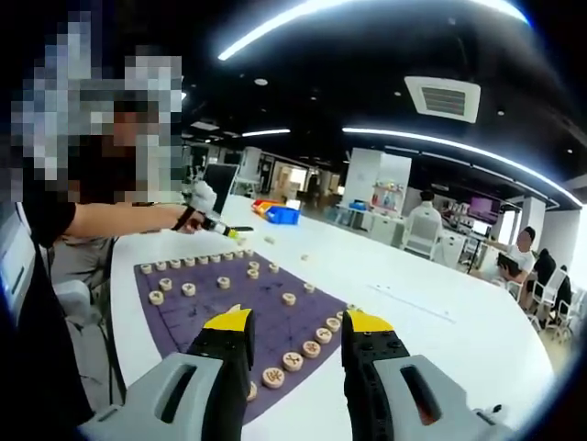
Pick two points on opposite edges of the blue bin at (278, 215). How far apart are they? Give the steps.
Real size ~ 18.2 cm
Opposite edges: (265, 214), (298, 216)
Size in pixels = sqrt((298 - 265)**2 + (216 - 214)**2) = 33 px
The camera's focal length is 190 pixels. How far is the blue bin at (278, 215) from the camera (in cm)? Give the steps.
Distance from the camera = focal length * real size / size in pixels = 190 * 18.2 / 33 = 104.8 cm
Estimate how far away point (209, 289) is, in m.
0.343
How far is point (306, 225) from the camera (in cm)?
114.0
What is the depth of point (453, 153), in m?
3.331
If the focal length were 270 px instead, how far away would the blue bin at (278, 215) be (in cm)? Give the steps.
Distance from the camera = focal length * real size / size in pixels = 270 * 18.2 / 33 = 148.9 cm
